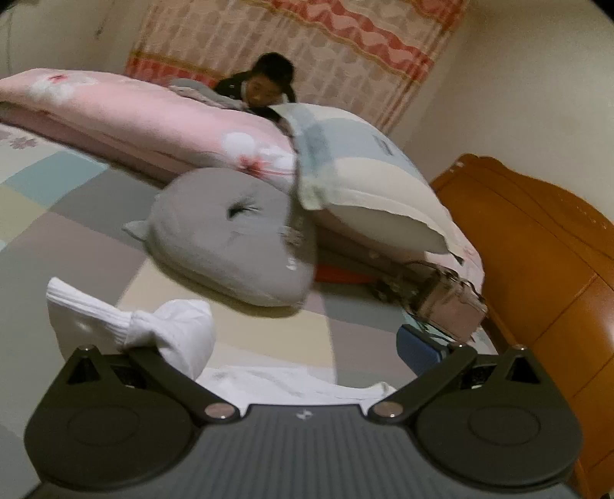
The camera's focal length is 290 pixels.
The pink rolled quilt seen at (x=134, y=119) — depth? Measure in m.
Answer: Approximately 0.526 m.
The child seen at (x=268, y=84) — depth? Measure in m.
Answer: Approximately 1.005 m.
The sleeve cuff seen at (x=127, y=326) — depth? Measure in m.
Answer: Approximately 0.083 m.
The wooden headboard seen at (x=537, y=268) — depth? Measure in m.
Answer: Approximately 0.808 m.
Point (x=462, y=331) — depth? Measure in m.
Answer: Approximately 0.714 m.
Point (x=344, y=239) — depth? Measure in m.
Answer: Approximately 0.720 m.
